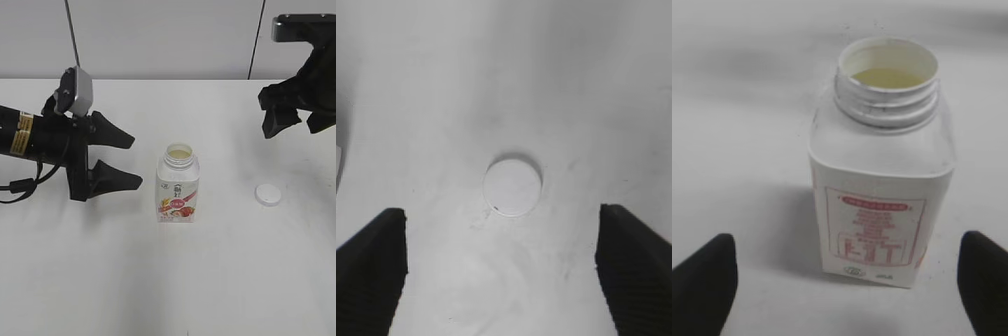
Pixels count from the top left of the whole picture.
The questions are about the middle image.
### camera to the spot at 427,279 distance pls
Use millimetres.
267mm

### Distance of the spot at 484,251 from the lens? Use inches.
10.3in

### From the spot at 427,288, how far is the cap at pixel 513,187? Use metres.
0.094m

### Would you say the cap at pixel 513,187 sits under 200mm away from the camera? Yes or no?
No

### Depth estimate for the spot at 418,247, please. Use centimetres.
26.4cm

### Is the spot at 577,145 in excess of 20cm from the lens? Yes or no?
Yes

